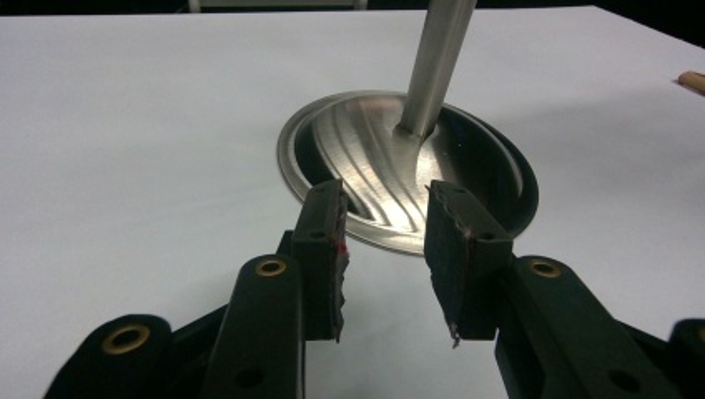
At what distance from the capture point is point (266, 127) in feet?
0.701

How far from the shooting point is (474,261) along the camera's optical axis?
75mm

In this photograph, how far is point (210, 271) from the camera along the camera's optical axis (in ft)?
0.453

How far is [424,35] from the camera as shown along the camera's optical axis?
0.537ft

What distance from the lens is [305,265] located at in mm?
74

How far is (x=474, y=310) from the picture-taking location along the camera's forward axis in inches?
3.12

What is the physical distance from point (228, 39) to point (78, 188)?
19.1cm

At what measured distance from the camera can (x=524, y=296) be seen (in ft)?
0.218

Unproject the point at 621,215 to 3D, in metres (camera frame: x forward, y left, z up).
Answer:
(0.197, -0.147, -0.008)

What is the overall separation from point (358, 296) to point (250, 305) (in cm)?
8.2

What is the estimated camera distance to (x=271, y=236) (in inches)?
6.07

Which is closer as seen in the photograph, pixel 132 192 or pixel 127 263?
pixel 127 263

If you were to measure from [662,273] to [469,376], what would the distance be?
119 millimetres

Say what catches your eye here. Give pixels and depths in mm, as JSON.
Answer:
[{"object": "pole", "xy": [433, 67], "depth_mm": 168}]

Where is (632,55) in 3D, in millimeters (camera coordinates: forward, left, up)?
(419, -327, 169)

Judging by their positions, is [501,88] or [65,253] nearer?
[65,253]

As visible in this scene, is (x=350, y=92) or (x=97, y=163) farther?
(x=350, y=92)

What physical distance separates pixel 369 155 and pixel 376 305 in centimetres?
8.6
